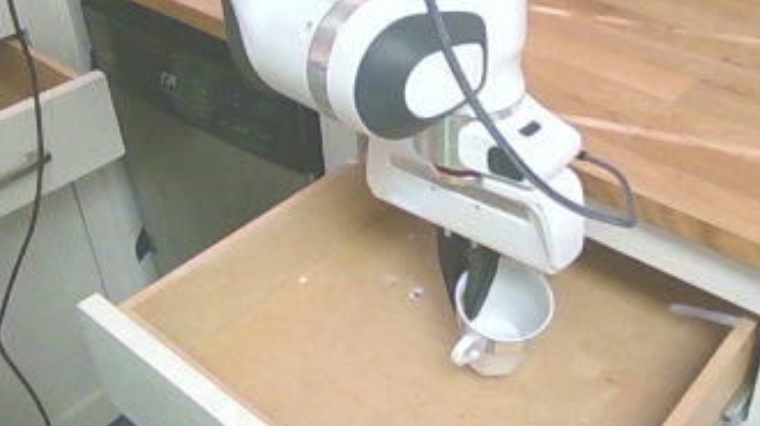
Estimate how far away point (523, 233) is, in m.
0.685
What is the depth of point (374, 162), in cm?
76.9
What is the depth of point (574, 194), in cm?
66.7
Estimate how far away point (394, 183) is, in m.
0.762
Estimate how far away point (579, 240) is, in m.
0.681
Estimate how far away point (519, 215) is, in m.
0.681
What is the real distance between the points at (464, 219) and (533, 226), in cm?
6.9
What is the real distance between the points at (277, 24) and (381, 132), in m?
0.107
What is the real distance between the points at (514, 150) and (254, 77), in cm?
19.4
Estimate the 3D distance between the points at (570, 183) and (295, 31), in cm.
23.0
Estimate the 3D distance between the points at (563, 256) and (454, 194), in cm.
10.3
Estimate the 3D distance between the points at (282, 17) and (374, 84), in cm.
9.6
